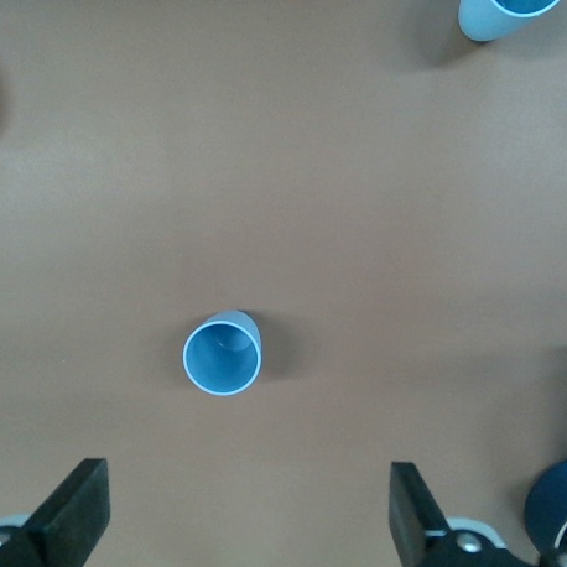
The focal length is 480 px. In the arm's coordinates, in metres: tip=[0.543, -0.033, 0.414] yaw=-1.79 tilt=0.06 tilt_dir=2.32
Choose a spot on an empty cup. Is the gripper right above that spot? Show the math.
Empty cup: at (223, 353)
Going straight down, the gripper lands at: (284, 291)
Offset right in the picture ≈ -0.074 m
Offset up in the picture ≈ -0.073 m
Picture right, in the arm's axes = (cos(yaw), sin(yaw)) = (cos(-1.79), sin(-1.79)) = (-0.217, -0.976)
Picture up, in the arm's axes = (-sin(yaw), cos(yaw)) = (0.976, -0.217)
Move = offset right * picture right + offset up * picture up = -0.074 * (-0.217, -0.976) + (-0.073) * (0.976, -0.217) = (-0.055, 0.088) m
Goal = tip + move = (0.543, -0.033) + (-0.055, 0.088) = (0.488, 0.055) m
Distance to move = sqrt((-0.055)^2 + 0.088^2) = 0.104 m
Lined up (within 0.02 m)? 0.104 >= 0.02, so no
